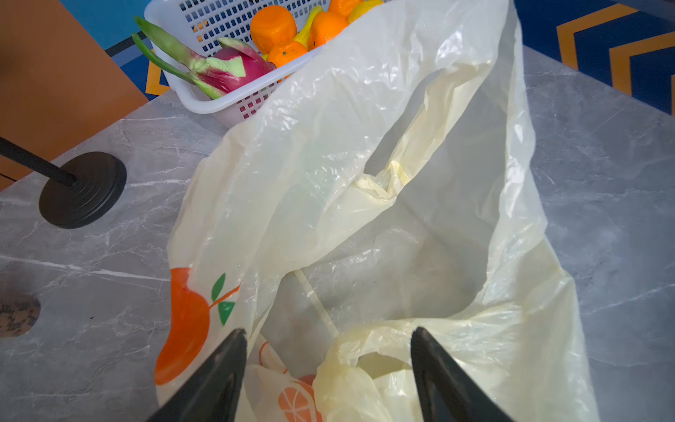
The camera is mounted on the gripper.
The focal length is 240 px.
estimated 3D distance, the surface at (234, 20) to the surface at (85, 271): 0.421 m
the surface at (148, 390)/the surface at (73, 35) farther from lens: the surface at (73, 35)
the surface at (224, 301) depth estimate: 0.131 m
the surface at (234, 20) camera distance: 0.410 m
real distance the surface at (139, 20) to the surface at (148, 390): 0.329 m
the surface at (579, 180) → the surface at (224, 301) length: 0.407 m
